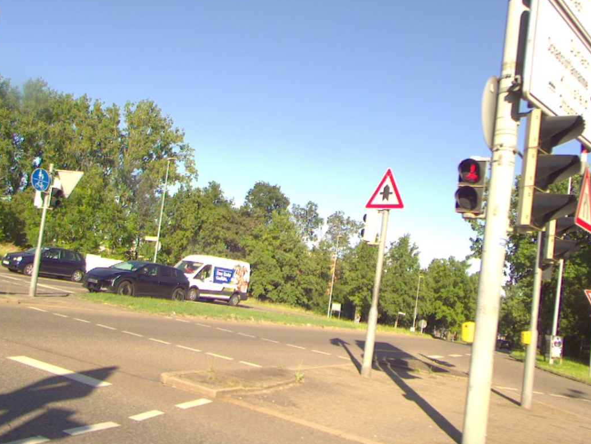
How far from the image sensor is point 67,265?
2625 cm

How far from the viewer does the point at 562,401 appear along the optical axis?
1165 centimetres

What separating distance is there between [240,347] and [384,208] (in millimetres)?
4004

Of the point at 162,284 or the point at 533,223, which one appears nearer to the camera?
the point at 533,223

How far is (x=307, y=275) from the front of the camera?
76034 mm

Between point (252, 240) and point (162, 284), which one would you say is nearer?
point (162, 284)

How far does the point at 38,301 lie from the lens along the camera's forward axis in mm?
14227

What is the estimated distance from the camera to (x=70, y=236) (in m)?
68.5

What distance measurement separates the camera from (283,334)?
54.7ft

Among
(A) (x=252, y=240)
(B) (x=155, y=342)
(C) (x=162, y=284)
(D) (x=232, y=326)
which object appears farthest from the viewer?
(A) (x=252, y=240)

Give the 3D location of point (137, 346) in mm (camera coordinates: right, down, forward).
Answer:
(-2615, 1981, 9098)

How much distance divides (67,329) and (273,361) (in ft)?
12.3

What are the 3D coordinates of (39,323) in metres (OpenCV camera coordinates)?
(-4.64, 1.77, 9.93)

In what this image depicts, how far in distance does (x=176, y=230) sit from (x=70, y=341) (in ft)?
219

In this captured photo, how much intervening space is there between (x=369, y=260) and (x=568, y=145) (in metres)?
74.4

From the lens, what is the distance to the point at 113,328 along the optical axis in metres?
11.0

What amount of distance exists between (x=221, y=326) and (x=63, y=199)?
221 inches

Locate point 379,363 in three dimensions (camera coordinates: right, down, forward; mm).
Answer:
(1821, 2987, 12273)

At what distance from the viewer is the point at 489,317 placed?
18.6 feet

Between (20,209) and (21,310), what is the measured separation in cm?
6733

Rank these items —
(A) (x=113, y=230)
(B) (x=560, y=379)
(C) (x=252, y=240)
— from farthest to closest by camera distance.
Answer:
(C) (x=252, y=240)
(A) (x=113, y=230)
(B) (x=560, y=379)

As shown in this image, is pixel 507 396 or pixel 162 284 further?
pixel 162 284

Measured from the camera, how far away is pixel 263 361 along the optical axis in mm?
9873
